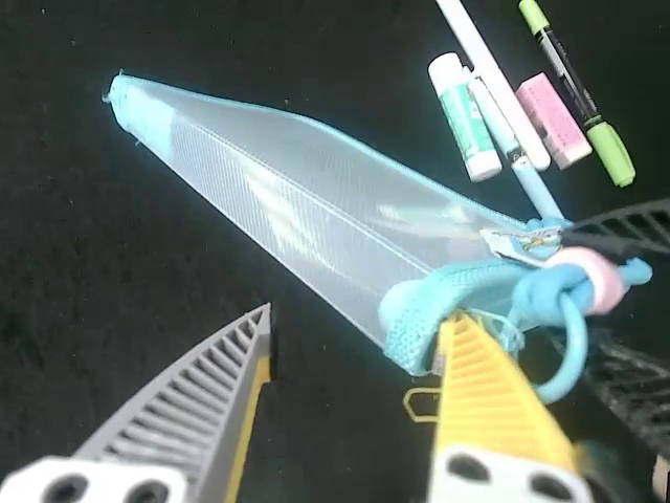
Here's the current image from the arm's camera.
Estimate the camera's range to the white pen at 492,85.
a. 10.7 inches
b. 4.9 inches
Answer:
a
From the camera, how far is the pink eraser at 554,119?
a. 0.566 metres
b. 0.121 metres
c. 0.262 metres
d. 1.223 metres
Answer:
c
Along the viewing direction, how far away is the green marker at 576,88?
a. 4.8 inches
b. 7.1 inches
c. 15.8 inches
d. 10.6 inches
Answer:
d
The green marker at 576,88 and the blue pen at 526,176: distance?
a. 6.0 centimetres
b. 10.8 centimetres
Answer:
a
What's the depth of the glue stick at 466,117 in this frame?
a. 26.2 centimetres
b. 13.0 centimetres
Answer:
a
